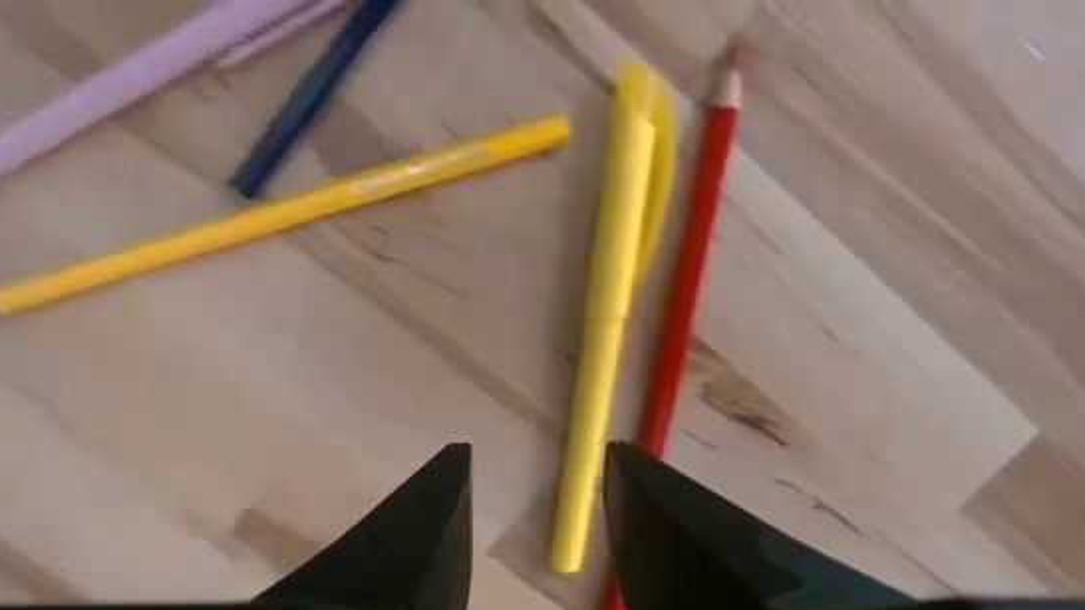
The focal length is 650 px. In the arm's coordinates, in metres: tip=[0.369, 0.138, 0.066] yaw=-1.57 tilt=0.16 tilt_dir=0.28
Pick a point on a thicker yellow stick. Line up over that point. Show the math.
Thicker yellow stick: at (609, 316)
Where the gripper would land: (533, 371)
Gap right in the image ~ 0.019 m
Gap up in the image ~ 0.017 m
Image right, in the arm's axes = (cos(yaw), sin(yaw)) = (cos(-1.57), sin(-1.57)) = (0.001, -1.000)
Image up, in the arm's axes = (-sin(yaw), cos(yaw)) = (1.000, 0.001)
Move = gap right * image right + gap up * image up = 0.019 * (0.001, -1.000) + 0.017 * (1.000, 0.001) = (0.017, -0.019) m
Target = tip + move = (0.369, 0.138) + (0.017, -0.019) = (0.386, 0.119) m
Length of the move = sqrt(0.017**2 + (-0.019)**2) = 0.025 m
Already lined up (within 0.02 m)? 0.025 >= 0.02, so no
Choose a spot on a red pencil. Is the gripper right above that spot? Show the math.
Red pencil: at (682, 299)
Where the gripper would land: (533, 371)
Gap right in the image ~ 0.040 m
Gap up in the image ~ 0.021 m
Image right, in the arm's axes = (cos(yaw), sin(yaw)) = (cos(-1.57), sin(-1.57)) = (0.001, -1.000)
Image up, in the arm's axes = (-sin(yaw), cos(yaw)) = (1.000, 0.001)
Move = gap right * image right + gap up * image up = 0.040 * (0.001, -1.000) + 0.021 * (1.000, 0.001) = (0.021, -0.040) m
Target = tip + move = (0.369, 0.138) + (0.021, -0.040) = (0.390, 0.098) m
Length of the move = sqrt(0.021**2 + (-0.040)**2) = 0.045 m
Lined up (within 0.02 m)? 0.045 >= 0.02, so no
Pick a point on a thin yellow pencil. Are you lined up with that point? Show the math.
Thin yellow pencil: at (285, 211)
Where the gripper would land: (533, 371)
Gap right in the image ~ -0.065 m
Gap up in the image ~ 0.044 m
Image right, in the arm's axes = (cos(yaw), sin(yaw)) = (cos(-1.57), sin(-1.57)) = (0.001, -1.000)
Image up, in the arm's axes = (-sin(yaw), cos(yaw)) = (1.000, 0.001)
Move = gap right * image right + gap up * image up = -0.065 * (0.001, -1.000) + 0.044 * (1.000, 0.001) = (0.044, 0.065) m
Target = tip + move = (0.369, 0.138) + (0.044, 0.065) = (0.413, 0.203) m
Length of the move = sqrt(0.044**2 + 0.065**2) = 0.078 m
Lined up (within 0.02 m)? 0.078 >= 0.02, so no
